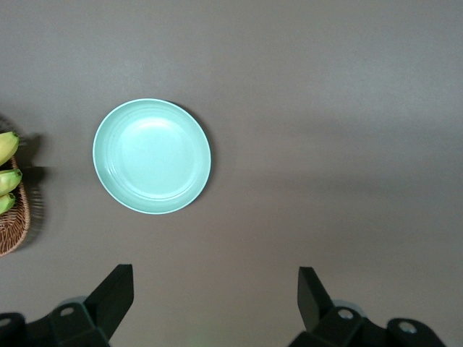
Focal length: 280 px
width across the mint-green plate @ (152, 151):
19.8 centimeters
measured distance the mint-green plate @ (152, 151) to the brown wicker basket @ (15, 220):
29.2 centimeters
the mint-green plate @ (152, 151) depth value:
48.8 centimeters
